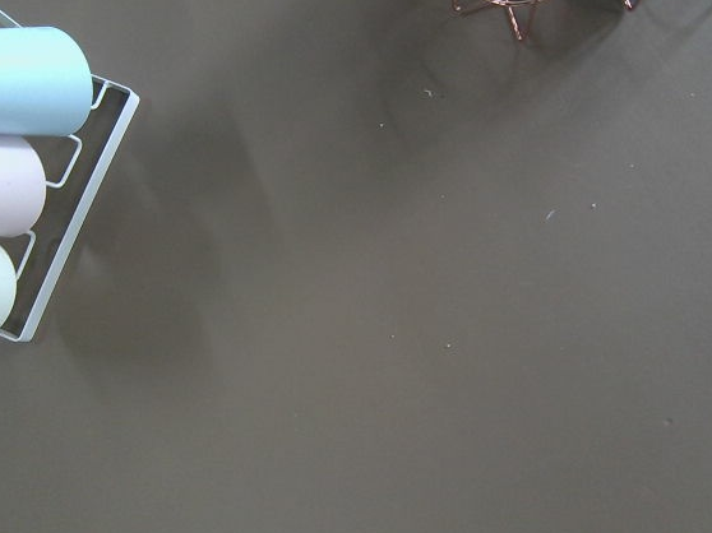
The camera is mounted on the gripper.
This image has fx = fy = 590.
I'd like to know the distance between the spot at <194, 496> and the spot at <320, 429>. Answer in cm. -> 10.9cm
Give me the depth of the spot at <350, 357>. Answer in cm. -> 45.4cm
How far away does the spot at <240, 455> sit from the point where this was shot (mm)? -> 453mm
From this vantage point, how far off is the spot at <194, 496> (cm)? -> 45.3cm
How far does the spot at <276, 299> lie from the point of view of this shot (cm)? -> 46.7cm
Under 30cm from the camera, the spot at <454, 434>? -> no
